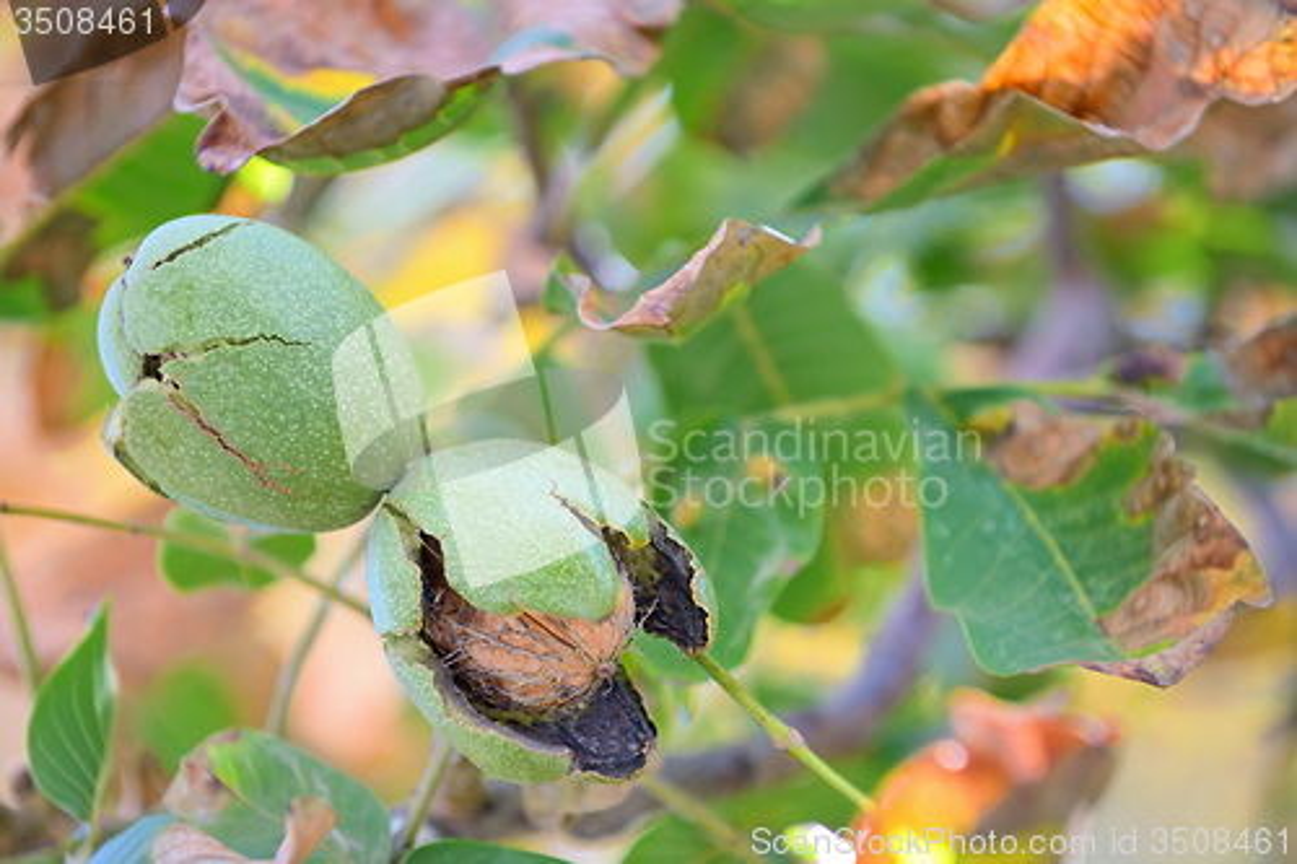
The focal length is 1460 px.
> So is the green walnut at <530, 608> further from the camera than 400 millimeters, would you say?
No.
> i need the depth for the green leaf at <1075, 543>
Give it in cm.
24.2 centimeters or so.
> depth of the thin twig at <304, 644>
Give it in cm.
Around 26.9 centimeters.
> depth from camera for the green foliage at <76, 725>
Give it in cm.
Close to 23.4 centimeters.
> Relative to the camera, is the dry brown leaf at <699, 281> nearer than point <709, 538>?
Yes.
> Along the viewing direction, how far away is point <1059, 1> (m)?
Around 0.232 meters.
